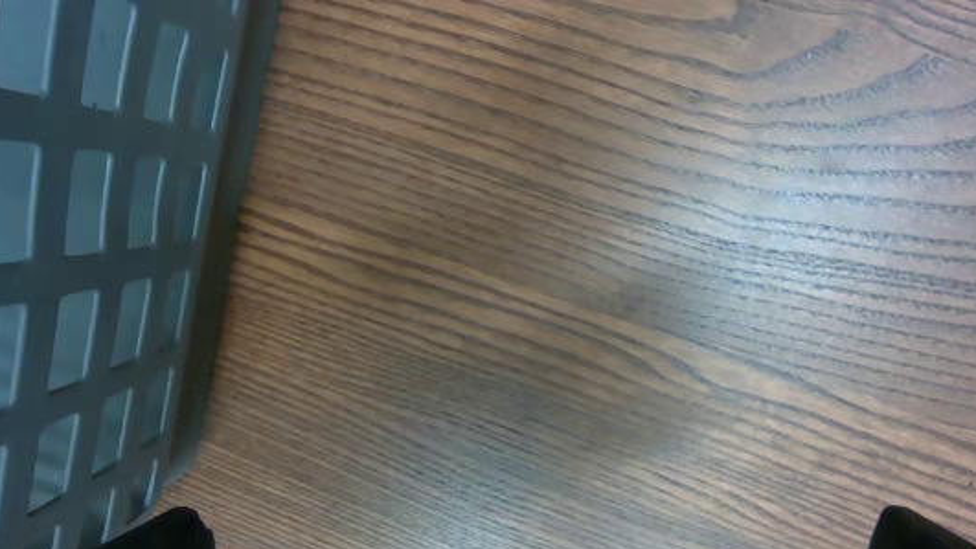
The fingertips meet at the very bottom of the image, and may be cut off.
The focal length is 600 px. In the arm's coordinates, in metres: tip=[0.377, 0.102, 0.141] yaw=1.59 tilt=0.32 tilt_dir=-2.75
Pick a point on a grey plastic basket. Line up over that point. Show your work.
Grey plastic basket: pixel (89, 94)
Spot straight below the gripper: (570, 360)
Error right in the image ≈ -0.115 m
Error up in the image ≈ 0.082 m
Image right, in the arm's axes = (cos(yaw), sin(yaw)) = (cos(1.59), sin(1.59)) = (-0.019, 1.000)
Image up, in the arm's axes = (-sin(yaw), cos(yaw)) = (-1.000, -0.019)
Move = error right * image right + error up * image up = -0.115 * (-0.019, 1.000) + 0.082 * (-1.000, -0.019) = (-0.080, -0.117) m
Goal = tip + move = (0.377, 0.102) + (-0.080, -0.117) = (0.297, -0.015) m
Length of the move = sqrt((-0.080)^2 + (-0.117)^2) = 0.142 m
Lined up before moving (within 0.02 m)? 0.142 >= 0.02, so no
